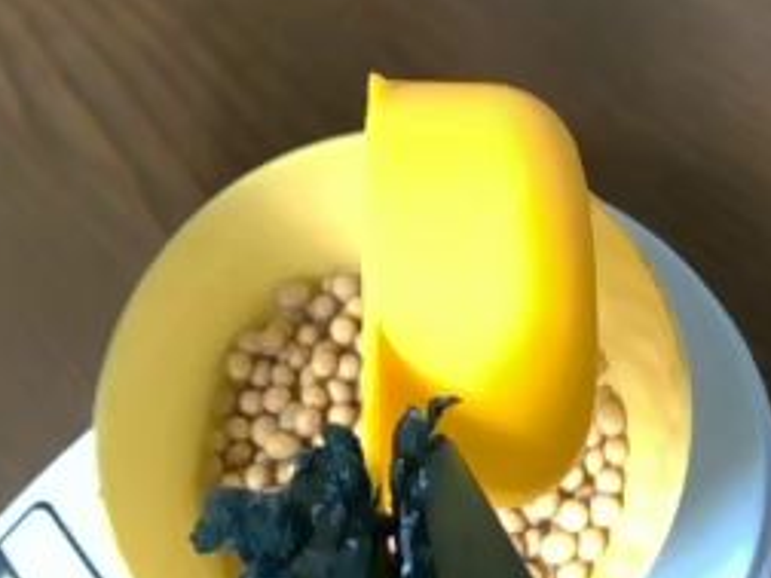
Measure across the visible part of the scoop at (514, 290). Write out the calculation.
Actual span ≈ 2.9 cm
Edge pixels: (368, 290), (595, 290)
Span in pixels = 595 - 368 = 227 px
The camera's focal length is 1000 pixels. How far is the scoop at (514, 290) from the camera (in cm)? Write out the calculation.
Depth = focal length × actual span / span in pixels = 1000 × 2.9 / 227 = 12.8 cm
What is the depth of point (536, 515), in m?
0.209
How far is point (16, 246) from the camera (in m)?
0.338
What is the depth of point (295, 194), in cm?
23.2
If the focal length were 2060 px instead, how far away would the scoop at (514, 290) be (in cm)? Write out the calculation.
Depth = focal length × actual span / span in pixels = 2060 × 2.9 / 227 = 26.3 cm
